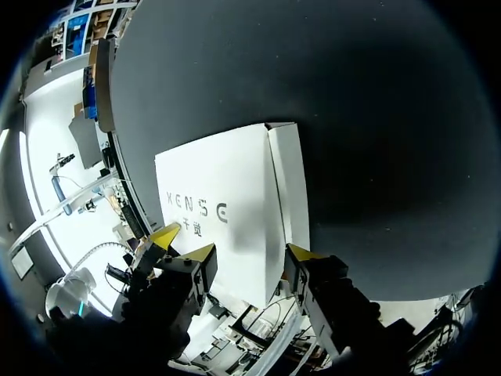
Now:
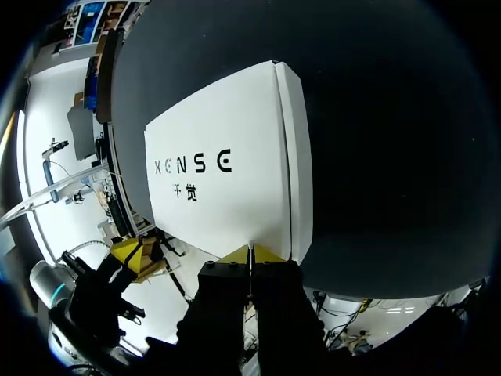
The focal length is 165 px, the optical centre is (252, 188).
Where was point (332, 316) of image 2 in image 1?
hidden
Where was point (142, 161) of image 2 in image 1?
[153, 177]
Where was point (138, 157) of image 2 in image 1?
[149, 173]
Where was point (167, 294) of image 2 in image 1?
hidden
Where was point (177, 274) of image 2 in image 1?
hidden
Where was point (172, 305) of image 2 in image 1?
hidden
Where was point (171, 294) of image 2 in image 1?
hidden
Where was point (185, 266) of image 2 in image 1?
hidden
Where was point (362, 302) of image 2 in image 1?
hidden
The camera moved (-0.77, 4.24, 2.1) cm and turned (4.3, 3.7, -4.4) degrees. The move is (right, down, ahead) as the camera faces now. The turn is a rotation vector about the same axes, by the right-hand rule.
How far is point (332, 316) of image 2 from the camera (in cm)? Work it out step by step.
Match in image 1: hidden, so can't triangulate
Depth ≈ 68.0 cm
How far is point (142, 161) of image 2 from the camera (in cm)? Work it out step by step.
Match in image 1: (153, 177)
Lens distortion: too large to triangulate
Depth ≈ 31.5 cm
